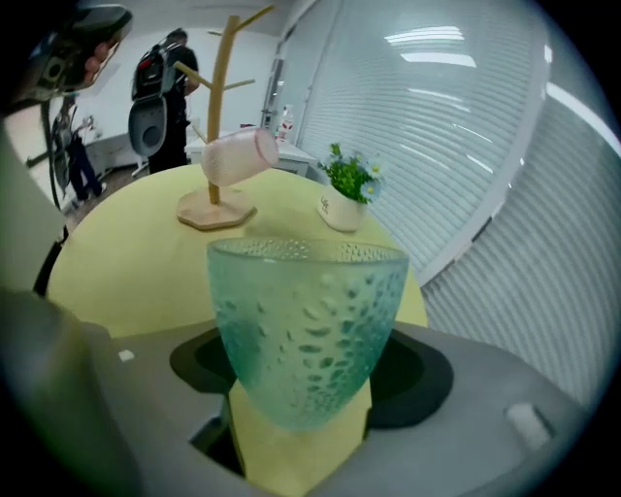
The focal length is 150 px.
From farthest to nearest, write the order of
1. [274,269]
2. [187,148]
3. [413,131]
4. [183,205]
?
[187,148], [413,131], [183,205], [274,269]

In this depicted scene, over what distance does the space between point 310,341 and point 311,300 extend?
25mm

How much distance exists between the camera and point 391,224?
437mm

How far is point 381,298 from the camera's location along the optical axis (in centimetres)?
7.3

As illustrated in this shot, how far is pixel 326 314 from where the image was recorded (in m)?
0.068

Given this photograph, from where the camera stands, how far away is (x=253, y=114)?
5.965ft

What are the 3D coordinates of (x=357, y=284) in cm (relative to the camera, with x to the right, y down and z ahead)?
(2.4, 1.9, 6.8)

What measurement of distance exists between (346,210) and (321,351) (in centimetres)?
28.6

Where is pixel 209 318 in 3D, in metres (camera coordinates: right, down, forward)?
(-0.107, 0.078, 0.131)

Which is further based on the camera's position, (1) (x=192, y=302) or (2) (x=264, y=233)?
(2) (x=264, y=233)

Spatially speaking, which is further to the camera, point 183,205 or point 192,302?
point 183,205

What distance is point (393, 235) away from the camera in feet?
1.423

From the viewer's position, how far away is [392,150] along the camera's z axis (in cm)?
38.8

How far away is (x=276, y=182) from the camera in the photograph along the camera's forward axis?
44.9 cm

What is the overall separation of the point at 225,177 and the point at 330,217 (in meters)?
0.228

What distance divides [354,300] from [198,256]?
0.695 ft

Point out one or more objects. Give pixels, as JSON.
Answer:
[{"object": "dimpled green glass cup", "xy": [306, 312]}, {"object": "tree", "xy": [214, 105]}]

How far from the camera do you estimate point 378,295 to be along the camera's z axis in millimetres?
72
